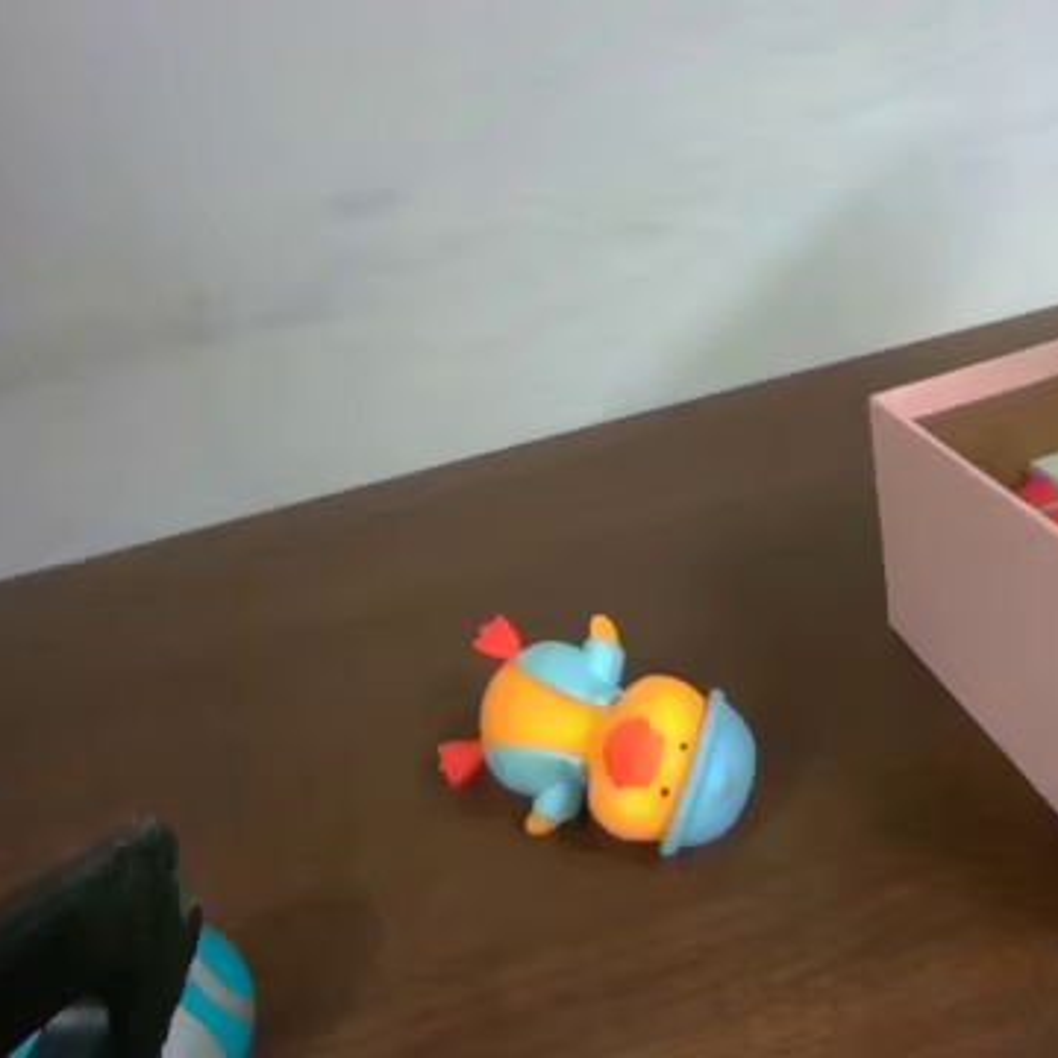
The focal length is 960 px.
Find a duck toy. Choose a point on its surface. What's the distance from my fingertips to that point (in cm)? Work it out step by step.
Where the fingertips would meet: at (643, 869), depth ≈ 9.5 cm
Duck toy: at (633, 750), depth ≈ 29.2 cm
Ahead = object depth − fingertip depth = 29.2 − 9.5 = 19.7 cm
Right of the fingertips ≈ -0.5 cm
Down from the fingertips ≈ 3.3 cm
Distance = √(ahead² + right² + down²) = √(19.7² + (-0.5)² + 3.3²) = 20.0 cm
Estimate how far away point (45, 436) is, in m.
0.57
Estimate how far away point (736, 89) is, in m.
0.55
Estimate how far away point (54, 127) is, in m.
0.50
